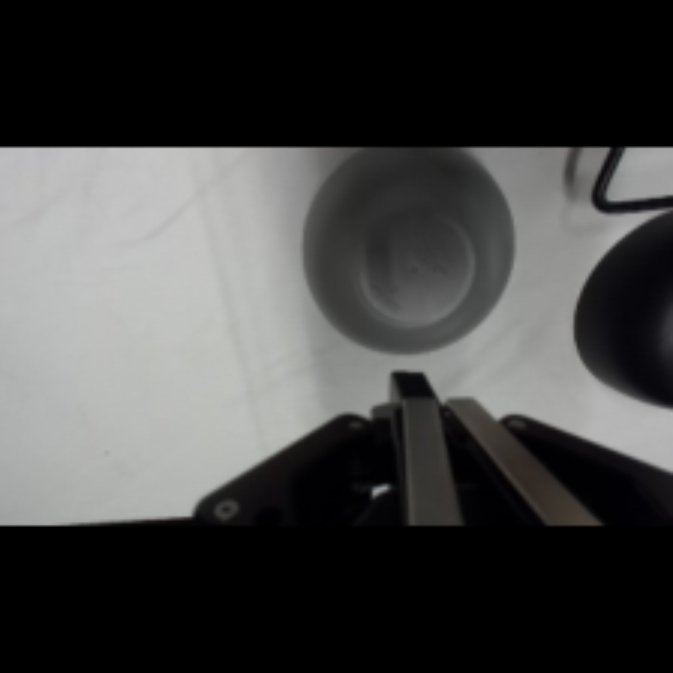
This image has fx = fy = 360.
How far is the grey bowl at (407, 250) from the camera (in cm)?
27.0
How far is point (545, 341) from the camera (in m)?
0.34
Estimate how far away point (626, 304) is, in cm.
29.3
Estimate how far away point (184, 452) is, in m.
0.40
